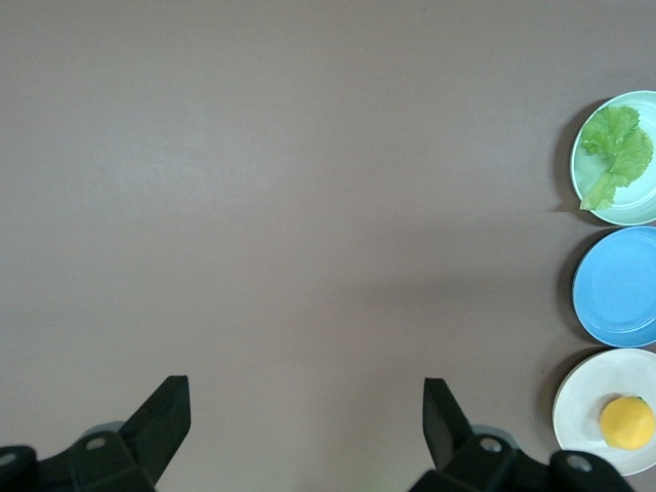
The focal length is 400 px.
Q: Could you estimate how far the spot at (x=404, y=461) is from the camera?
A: roughly 0.690 m
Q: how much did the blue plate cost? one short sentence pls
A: I can't tell the price from a photo.
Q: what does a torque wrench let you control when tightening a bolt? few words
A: How much torque is applied
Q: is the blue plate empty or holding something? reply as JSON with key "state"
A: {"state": "empty"}
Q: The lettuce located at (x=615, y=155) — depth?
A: roughly 0.602 m
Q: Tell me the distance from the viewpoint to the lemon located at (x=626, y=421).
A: roughly 0.633 m
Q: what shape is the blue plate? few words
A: Round, like a disc
